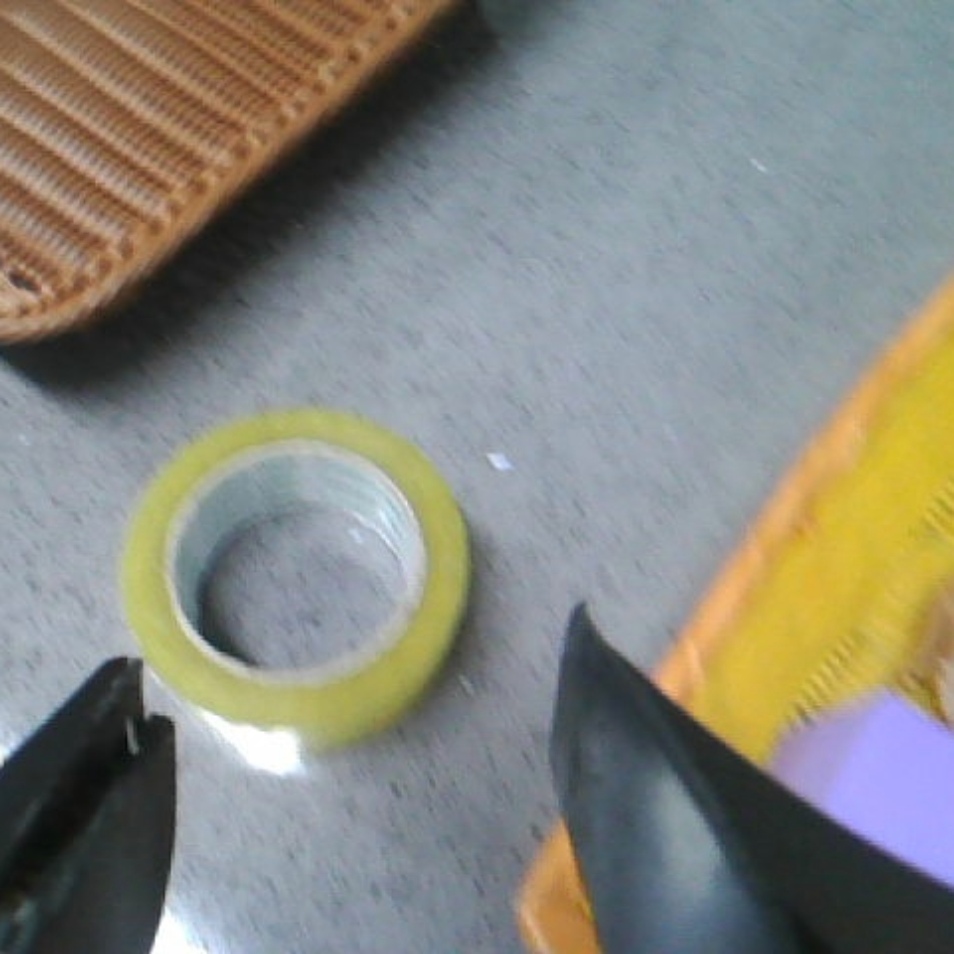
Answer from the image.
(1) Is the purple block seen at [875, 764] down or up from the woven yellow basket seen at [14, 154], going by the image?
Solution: down
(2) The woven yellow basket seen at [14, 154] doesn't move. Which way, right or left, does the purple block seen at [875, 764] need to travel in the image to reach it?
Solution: left
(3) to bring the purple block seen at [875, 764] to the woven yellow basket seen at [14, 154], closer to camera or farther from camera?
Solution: farther
